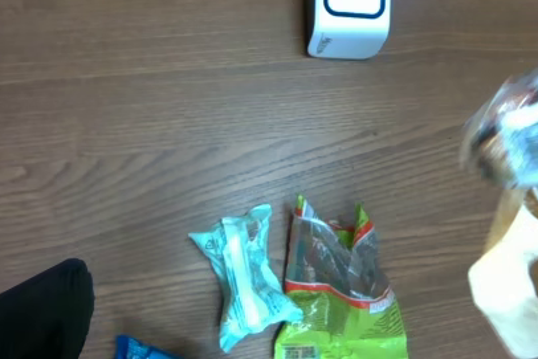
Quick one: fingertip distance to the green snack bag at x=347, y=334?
The gap is 37.4 cm.

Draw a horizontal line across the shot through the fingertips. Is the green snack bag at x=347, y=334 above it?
No.

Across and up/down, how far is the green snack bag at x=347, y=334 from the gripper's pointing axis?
Move the gripper 3.4 cm to the right and 29.7 cm down.

